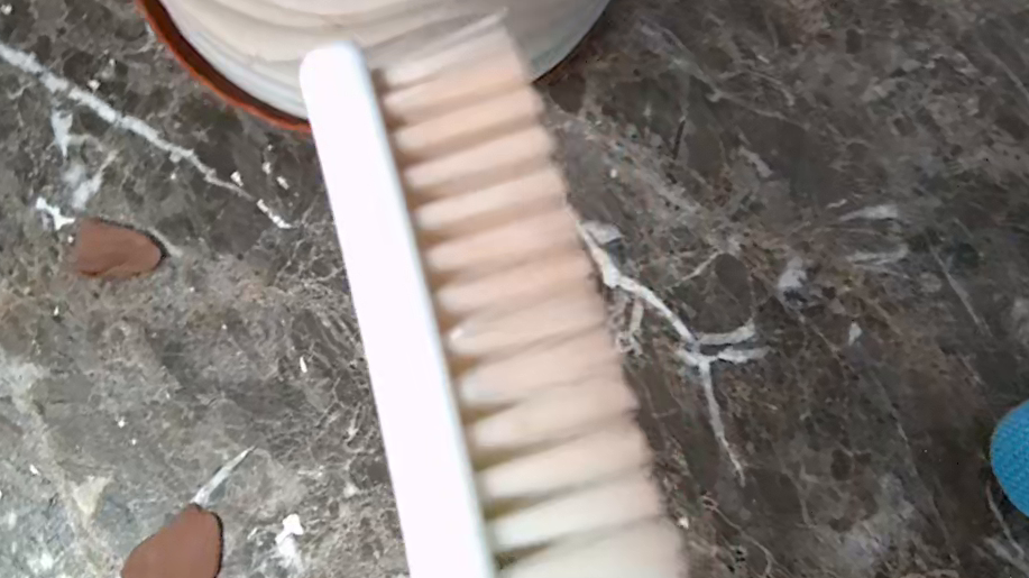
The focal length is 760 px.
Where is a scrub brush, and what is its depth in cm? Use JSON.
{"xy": [540, 539], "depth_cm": 8.5}
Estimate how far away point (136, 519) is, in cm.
28.8
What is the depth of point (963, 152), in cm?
30.7
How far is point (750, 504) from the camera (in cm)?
28.2
